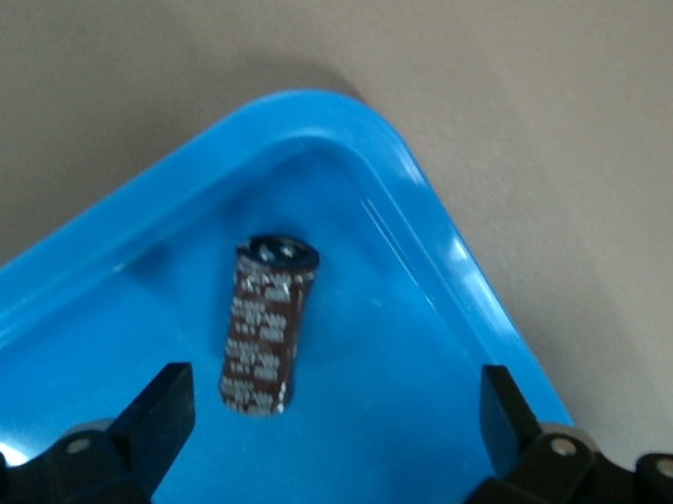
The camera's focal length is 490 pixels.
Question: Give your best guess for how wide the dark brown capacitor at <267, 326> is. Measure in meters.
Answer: Something like 0.024 m.

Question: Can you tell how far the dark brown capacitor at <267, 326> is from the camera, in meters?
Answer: 0.167 m from the camera.

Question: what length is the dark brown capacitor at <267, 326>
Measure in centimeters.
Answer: Around 6.6 cm, longest side.

